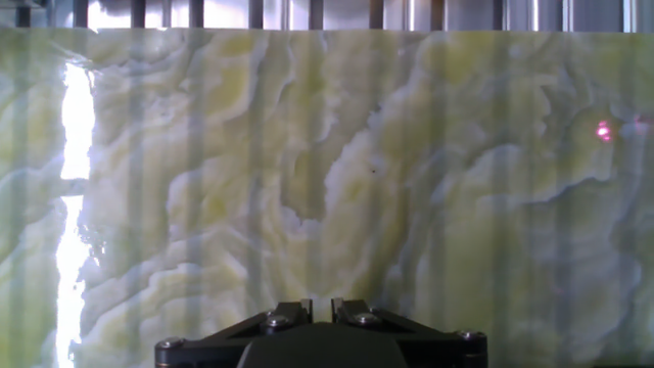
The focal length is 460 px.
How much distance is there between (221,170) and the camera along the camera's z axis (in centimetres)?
30.7

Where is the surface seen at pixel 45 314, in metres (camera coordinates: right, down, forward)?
(-0.191, 0.090, 0.311)

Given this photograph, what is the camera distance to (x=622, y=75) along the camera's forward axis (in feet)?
0.97

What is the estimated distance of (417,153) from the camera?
302 mm

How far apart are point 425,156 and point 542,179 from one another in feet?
0.25

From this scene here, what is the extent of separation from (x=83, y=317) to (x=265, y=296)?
12.3 cm

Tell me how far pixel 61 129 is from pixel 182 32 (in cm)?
10.4

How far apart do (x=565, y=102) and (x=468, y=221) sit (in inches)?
3.87

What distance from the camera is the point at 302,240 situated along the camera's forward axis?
11.97 inches

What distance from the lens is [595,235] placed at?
297 millimetres

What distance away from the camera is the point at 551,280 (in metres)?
0.30

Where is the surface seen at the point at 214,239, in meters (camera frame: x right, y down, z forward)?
(-0.077, 0.040, 0.307)

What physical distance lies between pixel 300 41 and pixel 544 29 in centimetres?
15.9

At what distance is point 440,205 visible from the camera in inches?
11.85

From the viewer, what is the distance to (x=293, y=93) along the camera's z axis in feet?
1.00

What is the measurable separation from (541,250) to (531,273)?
16mm

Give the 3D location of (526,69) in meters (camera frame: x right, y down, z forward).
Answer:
(0.127, -0.072, 0.300)

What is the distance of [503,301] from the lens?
0.30 m
